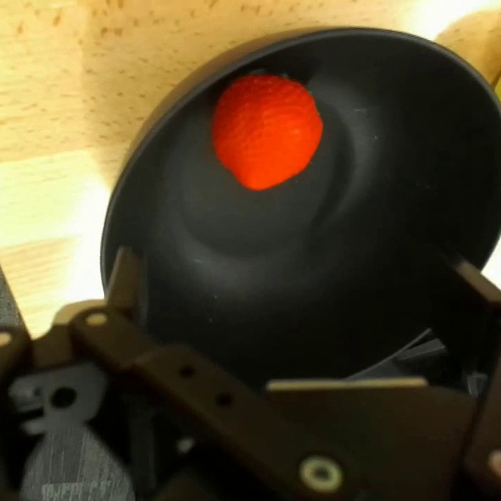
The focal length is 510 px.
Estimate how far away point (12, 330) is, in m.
0.108
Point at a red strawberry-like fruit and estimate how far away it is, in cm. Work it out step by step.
Location: (266, 133)
Endpoints: (240, 77), (290, 177)
Size in pixels = sqrt((290 - 240)^2 + (177 - 77)^2) = 112 px
Actual size ≈ 4.4 cm
Depth = focal length * actual size / size in pixels = 510 * 4.4 / 112 = 20.0 cm
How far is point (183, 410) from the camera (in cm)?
8.1
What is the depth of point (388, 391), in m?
0.093
